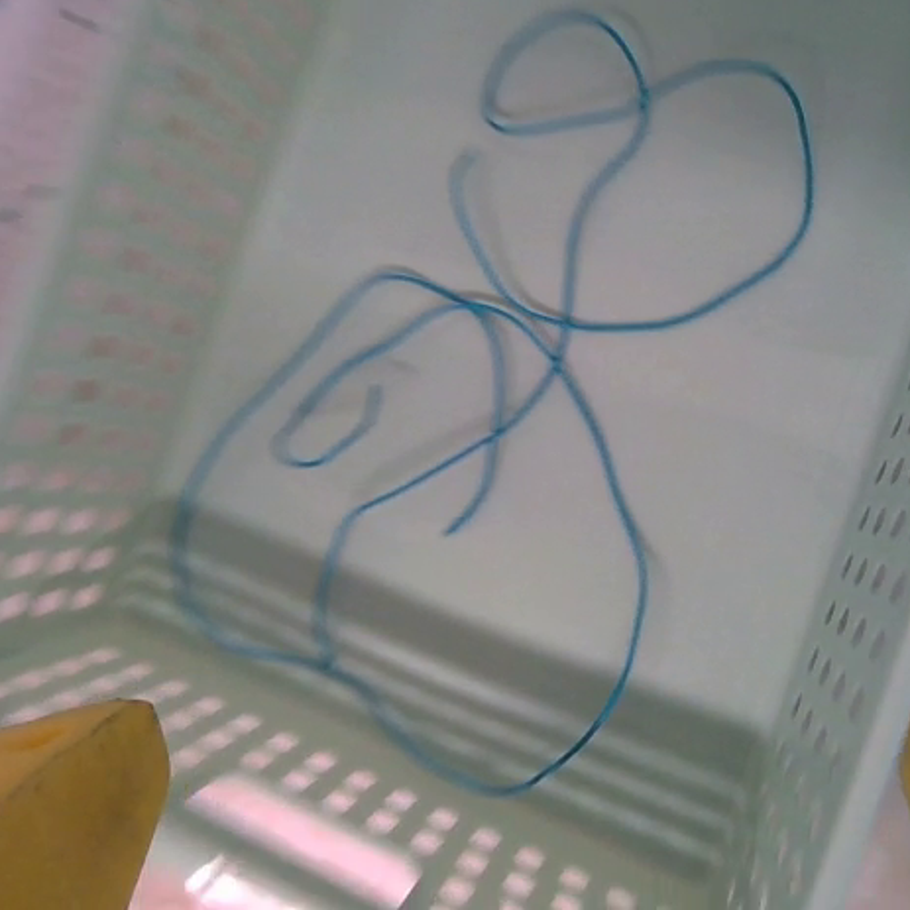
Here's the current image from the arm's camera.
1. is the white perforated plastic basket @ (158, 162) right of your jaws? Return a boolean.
False
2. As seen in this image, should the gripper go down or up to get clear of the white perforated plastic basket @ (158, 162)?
Down.
